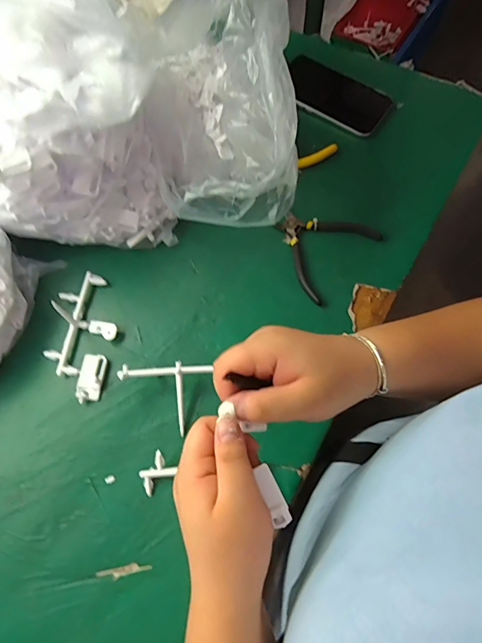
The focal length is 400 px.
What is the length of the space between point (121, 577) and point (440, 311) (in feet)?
1.243

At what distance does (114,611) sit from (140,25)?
467mm

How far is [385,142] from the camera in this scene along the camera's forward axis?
0.501 meters

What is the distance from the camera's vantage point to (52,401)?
17.03 inches

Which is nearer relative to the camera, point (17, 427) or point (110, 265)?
point (17, 427)

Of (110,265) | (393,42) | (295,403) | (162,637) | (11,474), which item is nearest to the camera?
(295,403)

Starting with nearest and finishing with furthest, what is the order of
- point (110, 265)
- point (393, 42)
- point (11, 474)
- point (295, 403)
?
point (295, 403) < point (11, 474) < point (110, 265) < point (393, 42)

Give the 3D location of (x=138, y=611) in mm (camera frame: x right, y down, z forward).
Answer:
(-93, 263, 366)

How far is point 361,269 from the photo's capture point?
460mm

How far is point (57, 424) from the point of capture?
1.395ft

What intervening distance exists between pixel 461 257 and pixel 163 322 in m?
1.720

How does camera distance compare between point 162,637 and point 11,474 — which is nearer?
point 162,637

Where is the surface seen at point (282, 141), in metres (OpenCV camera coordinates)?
(0.038, -0.162, 0.364)

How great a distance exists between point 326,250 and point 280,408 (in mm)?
248

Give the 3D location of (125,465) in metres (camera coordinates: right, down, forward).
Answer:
(-0.116, 0.145, 0.407)

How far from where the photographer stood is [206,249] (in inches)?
18.71

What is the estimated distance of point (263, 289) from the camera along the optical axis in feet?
1.498

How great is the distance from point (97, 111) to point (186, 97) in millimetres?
149

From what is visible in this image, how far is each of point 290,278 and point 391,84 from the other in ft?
0.975

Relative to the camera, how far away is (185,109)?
1.474 ft

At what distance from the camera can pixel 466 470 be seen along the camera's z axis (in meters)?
0.228

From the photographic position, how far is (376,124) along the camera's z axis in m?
0.500

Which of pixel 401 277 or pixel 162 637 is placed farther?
pixel 401 277
